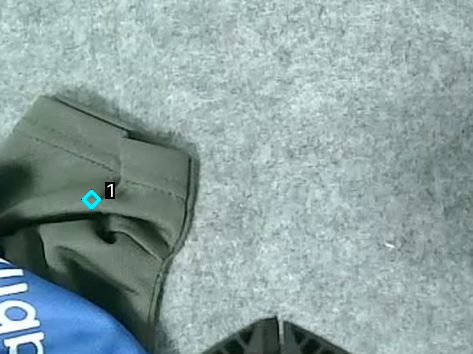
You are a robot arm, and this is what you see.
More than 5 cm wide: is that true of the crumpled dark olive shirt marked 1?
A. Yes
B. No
A
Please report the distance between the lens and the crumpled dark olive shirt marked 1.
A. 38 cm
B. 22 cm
B
